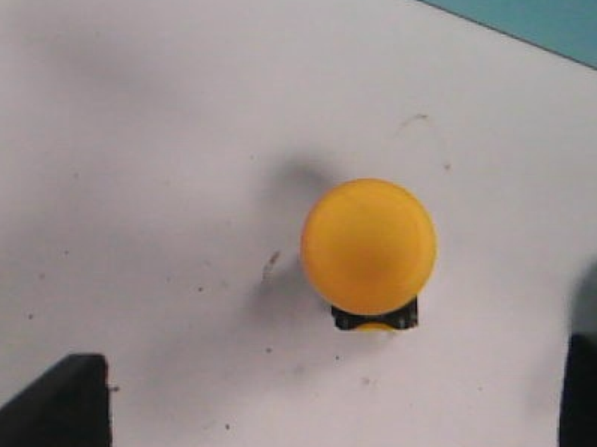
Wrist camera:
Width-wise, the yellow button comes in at 37mm.
